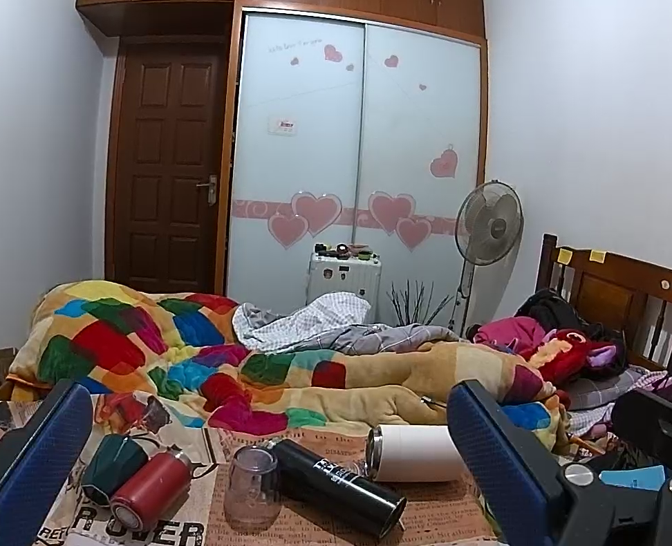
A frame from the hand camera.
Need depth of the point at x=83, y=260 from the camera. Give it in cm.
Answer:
259.2 centimetres
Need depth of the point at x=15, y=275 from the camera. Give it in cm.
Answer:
166.6 centimetres
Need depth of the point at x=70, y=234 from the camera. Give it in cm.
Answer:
233.9 centimetres
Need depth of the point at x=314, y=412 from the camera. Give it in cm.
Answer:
89.1 centimetres
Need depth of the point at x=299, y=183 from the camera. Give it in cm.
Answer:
235.7 centimetres
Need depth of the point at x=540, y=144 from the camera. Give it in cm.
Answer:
191.5 centimetres
